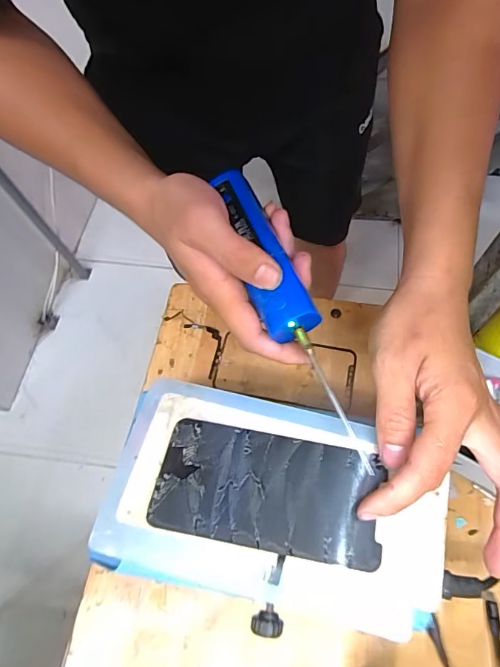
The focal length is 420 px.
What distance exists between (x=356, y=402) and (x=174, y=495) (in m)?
0.213

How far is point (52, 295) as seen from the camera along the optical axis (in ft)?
4.082

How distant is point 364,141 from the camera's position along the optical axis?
1.998 ft

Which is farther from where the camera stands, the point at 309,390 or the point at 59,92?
the point at 309,390

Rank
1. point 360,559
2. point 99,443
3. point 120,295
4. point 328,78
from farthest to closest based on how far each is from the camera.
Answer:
point 120,295, point 99,443, point 328,78, point 360,559

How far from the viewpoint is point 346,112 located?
1.766 feet

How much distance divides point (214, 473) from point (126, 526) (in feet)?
0.188

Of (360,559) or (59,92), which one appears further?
(59,92)

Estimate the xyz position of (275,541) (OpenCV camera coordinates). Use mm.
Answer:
(16, 117, 240)

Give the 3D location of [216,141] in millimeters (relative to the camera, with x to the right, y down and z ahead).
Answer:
(-41, -246, 527)

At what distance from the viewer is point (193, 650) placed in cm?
34.2

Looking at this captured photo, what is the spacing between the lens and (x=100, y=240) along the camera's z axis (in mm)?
1351

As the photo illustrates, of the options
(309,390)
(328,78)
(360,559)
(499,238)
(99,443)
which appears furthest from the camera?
(99,443)

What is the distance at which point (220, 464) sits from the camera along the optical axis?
26.4 cm

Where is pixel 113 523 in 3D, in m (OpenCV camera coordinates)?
(-0.078, 0.110, 0.258)

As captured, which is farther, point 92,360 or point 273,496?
point 92,360

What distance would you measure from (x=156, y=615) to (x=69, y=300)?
1074 mm

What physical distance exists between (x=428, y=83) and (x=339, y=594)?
33.0cm

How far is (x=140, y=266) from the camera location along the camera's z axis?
1386 mm

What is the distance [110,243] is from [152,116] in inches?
35.76

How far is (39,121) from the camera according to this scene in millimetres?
314

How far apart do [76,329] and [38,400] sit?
8.42 inches

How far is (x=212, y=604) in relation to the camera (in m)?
0.354
